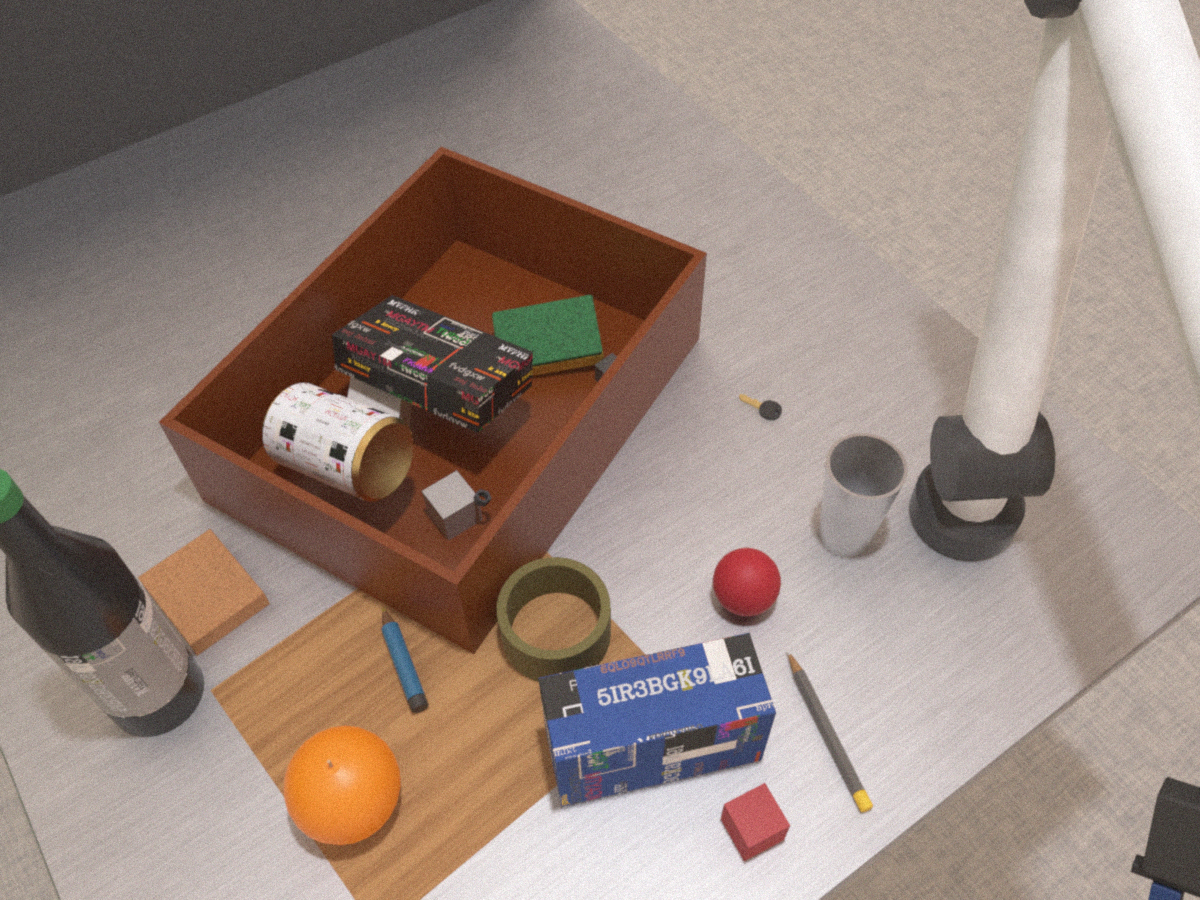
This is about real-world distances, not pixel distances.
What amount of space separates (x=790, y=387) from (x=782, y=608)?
242 mm

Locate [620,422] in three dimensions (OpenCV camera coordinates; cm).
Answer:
(1.9, -2.5, 100.1)

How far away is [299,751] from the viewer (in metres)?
0.80

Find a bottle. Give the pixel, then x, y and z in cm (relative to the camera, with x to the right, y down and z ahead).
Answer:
[95, 620], at (-33.7, 11.4, 73.6)

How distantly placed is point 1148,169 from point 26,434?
3.183ft

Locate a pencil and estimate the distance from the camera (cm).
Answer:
[830, 736], 86.1 cm

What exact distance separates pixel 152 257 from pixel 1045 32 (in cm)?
91.0

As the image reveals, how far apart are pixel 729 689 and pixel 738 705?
1.3 centimetres

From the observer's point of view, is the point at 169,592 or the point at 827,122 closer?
the point at 169,592

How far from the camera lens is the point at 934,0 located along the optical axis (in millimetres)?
2728

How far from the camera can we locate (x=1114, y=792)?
1.59 metres

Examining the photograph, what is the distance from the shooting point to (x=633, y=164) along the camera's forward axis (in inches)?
49.93

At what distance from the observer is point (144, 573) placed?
94.0 centimetres

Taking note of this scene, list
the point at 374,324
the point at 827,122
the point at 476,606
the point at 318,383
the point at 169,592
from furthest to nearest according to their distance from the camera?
the point at 827,122 > the point at 318,383 > the point at 374,324 > the point at 169,592 > the point at 476,606

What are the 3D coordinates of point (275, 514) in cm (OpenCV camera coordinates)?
(-27.1, 5.4, 92.3)

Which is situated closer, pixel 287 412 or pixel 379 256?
pixel 287 412

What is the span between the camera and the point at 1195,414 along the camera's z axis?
77.89 inches

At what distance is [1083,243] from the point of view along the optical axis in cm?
223.2

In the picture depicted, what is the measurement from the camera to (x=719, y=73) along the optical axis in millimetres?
2570
